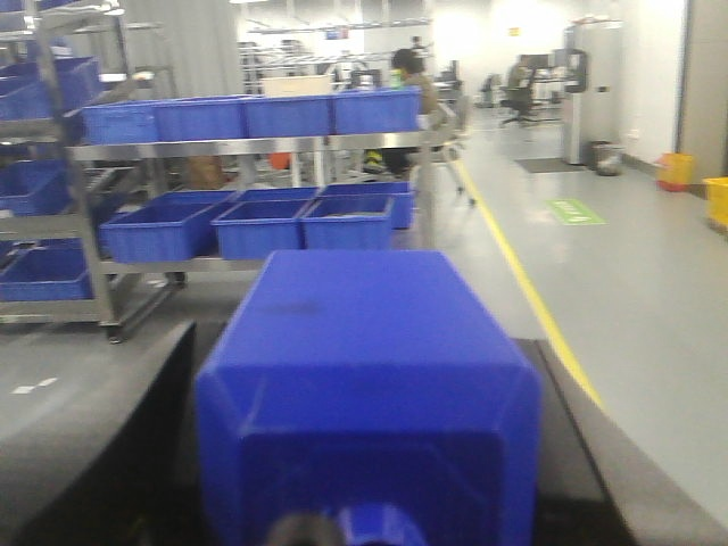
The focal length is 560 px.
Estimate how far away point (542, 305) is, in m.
2.610
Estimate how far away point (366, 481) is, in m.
0.066
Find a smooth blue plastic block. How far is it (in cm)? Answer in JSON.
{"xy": [364, 388], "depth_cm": 6.9}
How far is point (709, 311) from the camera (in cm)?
248.2
